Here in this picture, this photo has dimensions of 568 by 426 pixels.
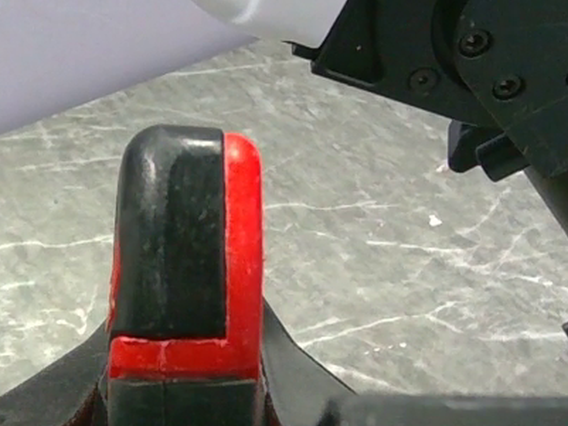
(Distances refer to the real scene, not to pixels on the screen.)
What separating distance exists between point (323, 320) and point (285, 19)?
387 mm

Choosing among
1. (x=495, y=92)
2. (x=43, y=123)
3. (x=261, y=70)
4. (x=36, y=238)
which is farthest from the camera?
(x=261, y=70)

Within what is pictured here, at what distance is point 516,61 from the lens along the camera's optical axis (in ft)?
0.41

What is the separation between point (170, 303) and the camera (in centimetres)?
6.4

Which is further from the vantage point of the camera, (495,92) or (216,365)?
(495,92)

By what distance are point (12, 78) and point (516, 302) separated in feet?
1.70

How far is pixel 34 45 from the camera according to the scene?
59.7cm

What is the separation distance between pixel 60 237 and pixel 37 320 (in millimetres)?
86

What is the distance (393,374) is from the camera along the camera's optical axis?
1.515ft

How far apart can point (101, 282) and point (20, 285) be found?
0.07m

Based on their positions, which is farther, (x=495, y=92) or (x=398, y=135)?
(x=398, y=135)

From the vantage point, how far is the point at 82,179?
0.57 metres

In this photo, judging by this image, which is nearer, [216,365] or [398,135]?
[216,365]

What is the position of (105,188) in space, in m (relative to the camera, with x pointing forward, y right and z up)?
(0.567, -0.169, 0.023)

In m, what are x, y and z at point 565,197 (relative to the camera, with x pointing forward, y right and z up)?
(0.180, 0.078, 0.004)

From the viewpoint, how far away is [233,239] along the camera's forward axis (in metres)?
0.07

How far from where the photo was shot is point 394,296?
0.51 m

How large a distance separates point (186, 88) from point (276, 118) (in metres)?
0.11

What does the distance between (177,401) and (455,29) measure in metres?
0.09

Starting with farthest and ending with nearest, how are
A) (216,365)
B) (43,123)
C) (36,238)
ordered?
(43,123)
(36,238)
(216,365)

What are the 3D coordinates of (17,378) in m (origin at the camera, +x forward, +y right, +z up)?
(0.434, -0.197, -0.123)

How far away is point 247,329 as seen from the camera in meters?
0.07

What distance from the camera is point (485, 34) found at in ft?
0.39
